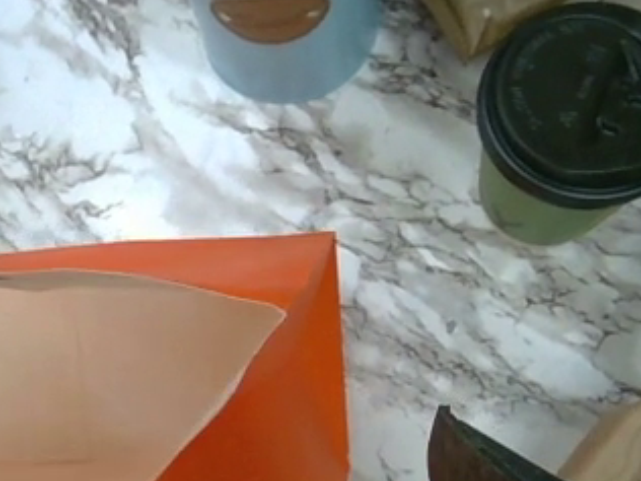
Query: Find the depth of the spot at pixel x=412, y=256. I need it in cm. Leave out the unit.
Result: 44.8
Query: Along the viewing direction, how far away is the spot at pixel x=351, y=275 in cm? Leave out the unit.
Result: 44.7
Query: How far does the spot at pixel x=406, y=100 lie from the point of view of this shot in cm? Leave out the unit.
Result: 47.7
